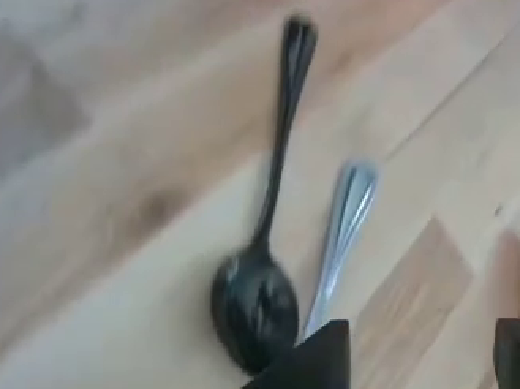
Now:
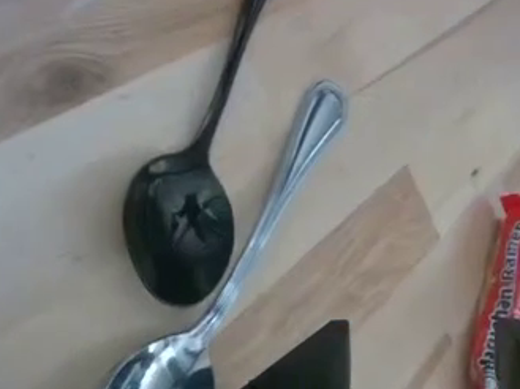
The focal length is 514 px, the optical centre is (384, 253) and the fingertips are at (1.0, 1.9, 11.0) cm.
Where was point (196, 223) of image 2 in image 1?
[270, 312]
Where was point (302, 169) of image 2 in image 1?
[346, 240]
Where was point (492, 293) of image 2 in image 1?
out of view
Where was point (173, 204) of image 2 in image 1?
[250, 298]
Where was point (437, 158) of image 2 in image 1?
[462, 202]
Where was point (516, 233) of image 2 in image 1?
out of view
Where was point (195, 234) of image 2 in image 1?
[271, 322]
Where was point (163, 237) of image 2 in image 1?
[248, 330]
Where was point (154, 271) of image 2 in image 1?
[240, 352]
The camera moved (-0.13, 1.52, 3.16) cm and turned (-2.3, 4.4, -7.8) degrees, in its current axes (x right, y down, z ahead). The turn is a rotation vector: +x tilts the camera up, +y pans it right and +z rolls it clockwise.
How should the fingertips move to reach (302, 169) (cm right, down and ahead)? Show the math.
Same point in image 1: (346, 240)
Lens distortion: small
Without the rotation = (346, 240) rotated by (2.3, -4.4, 7.8) degrees = (310, 211)
Disparity in y = 211 − 169 = 42 px
Pixels from centre = 211 − 253 = -42 px
Depth = (focal length × move down − pixels from centre × move ahead) / disparity = (514 × 1.52 − (-42) × 3.16) / 42 = (781.28 − (-132.72)) / 42 = 914 / 42 = 21.8 cm
Right of the camera = (x − centre x) × depth / focal length = (302 − 384) × 21.8 / 514 = -3.5 cm
Down from the camera = (y − centre y) × depth / focal length = (169 − 253) × 21.8 / 514 = -3.6 cm
Offset = (right, down, depth) − fingertips = (-3.5, -3.6, 21.8) − (1.0, 1.9, 11.0) = (-4.5, -5.5, 10.8) cm
Is that point where the fingertips would close? no
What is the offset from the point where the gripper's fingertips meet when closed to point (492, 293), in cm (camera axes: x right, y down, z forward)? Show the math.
Same point in image 1: out of view, so can't triangulate
Estimated depth ≈ 29.5 cm
Right of the camera = (x − centre x) × depth / focal length = (492 − 384) × 29.5 / 514 = 6.2 cm
Down from the camera = (y − centre y) × depth / focal length = (293 − 253) × 29.5 / 514 = 2.3 cm
Offset = (right, down, depth) − fingertips = (6.2, 2.3, 29.5) − (1.0, 1.9, 11.0) = (5.2, 0.4, 18.5) cm
Is that point where the fingertips would close? no
